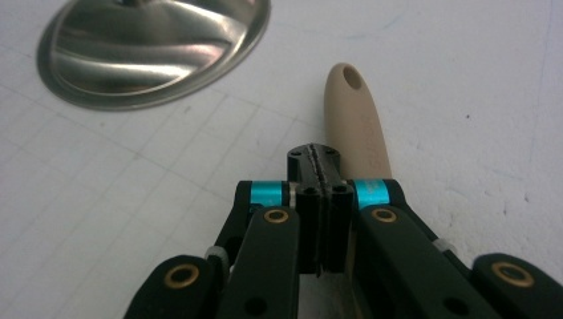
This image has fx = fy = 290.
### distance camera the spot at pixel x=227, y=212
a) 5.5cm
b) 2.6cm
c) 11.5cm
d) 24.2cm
c) 11.5cm

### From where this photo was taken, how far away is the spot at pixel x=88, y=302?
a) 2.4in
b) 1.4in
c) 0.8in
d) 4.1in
d) 4.1in

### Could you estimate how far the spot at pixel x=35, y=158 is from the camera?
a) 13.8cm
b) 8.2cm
a) 13.8cm

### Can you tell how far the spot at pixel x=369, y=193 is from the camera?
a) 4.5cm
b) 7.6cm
b) 7.6cm

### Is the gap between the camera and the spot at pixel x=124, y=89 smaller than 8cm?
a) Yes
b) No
b) No

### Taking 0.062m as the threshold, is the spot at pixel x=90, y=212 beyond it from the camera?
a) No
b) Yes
b) Yes

